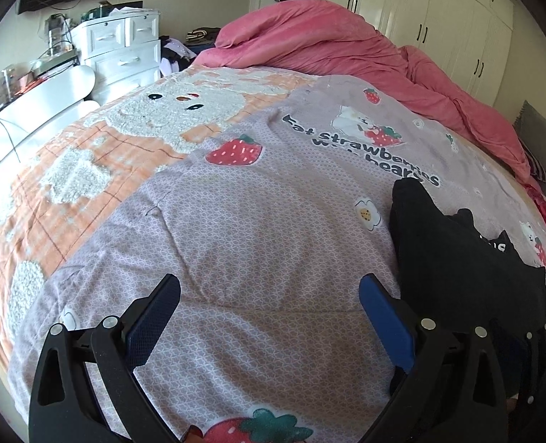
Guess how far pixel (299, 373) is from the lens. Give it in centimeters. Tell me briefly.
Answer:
About 10.8 cm.
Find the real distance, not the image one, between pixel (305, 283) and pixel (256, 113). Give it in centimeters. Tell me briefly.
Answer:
Just about 27.0 cm.
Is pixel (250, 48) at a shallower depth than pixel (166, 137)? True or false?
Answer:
False
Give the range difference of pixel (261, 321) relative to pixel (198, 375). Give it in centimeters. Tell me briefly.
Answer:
It's 3.2 cm farther away.
